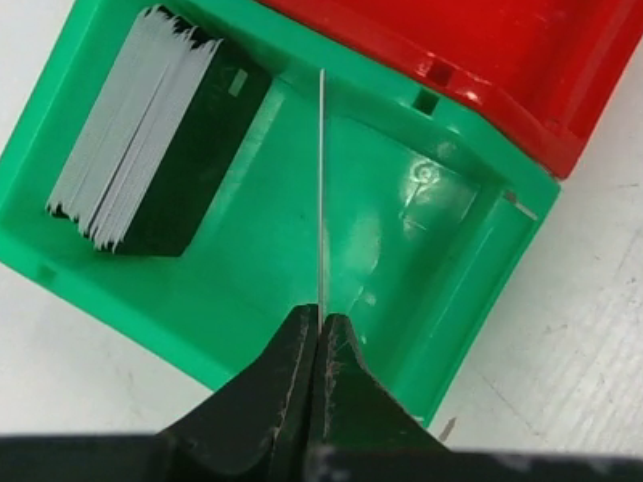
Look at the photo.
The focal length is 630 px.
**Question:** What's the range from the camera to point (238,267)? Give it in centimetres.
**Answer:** 28.9cm

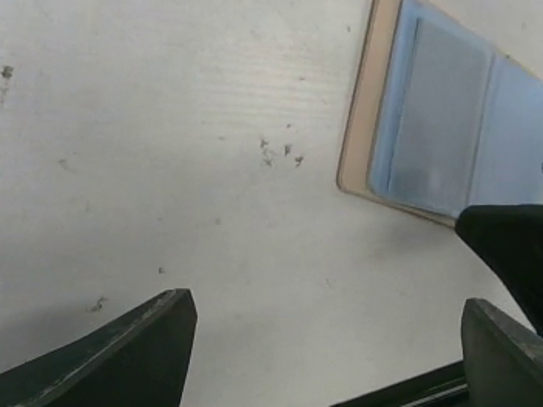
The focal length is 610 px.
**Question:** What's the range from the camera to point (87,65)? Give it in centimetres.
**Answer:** 21.2cm

